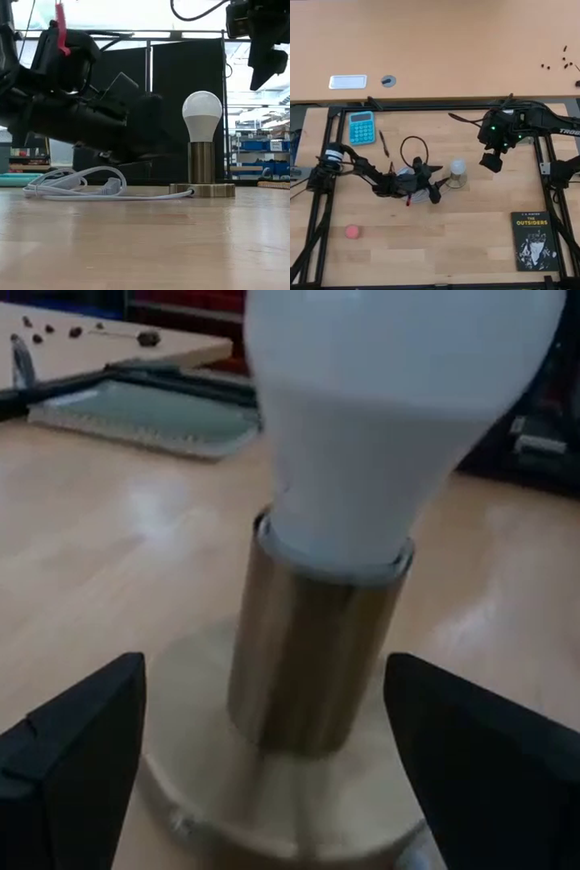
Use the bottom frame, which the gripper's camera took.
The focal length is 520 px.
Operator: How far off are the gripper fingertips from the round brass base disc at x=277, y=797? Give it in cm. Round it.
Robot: 5
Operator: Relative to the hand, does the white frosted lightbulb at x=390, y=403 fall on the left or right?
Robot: right
